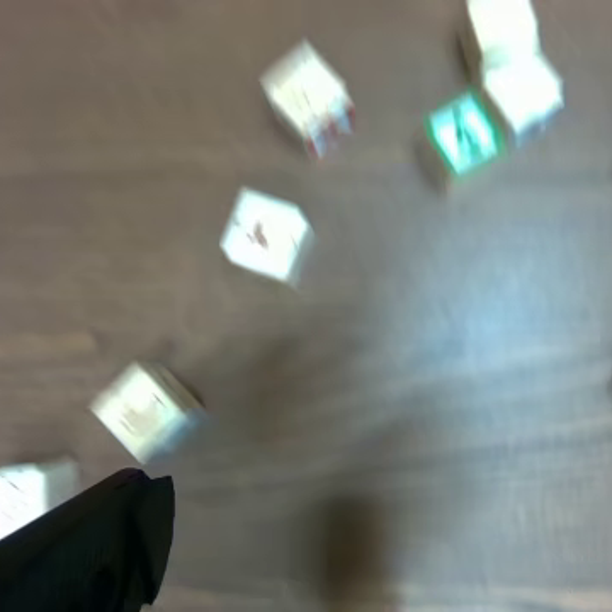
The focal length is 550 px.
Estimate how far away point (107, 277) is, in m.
0.282
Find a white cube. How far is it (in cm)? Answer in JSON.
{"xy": [267, 235], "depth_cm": 25.2}
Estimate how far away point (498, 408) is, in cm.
27.5
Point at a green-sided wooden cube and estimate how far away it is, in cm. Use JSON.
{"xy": [463, 136], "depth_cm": 25.2}
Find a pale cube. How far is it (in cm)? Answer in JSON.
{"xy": [147, 407], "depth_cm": 24.6}
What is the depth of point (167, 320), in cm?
28.0
